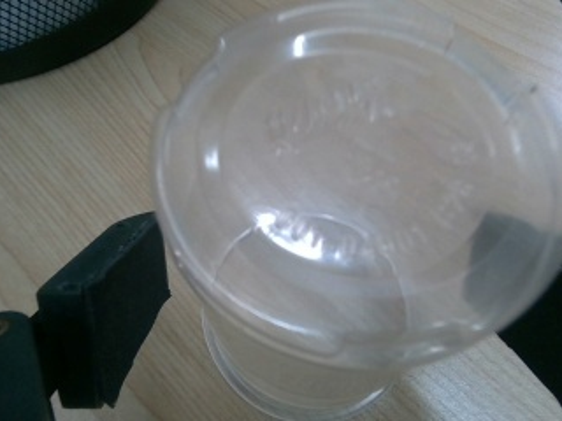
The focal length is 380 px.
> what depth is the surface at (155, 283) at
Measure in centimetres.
8.7 cm.
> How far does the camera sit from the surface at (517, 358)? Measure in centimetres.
12.1 cm.
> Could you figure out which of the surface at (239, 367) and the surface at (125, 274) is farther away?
The surface at (239, 367).
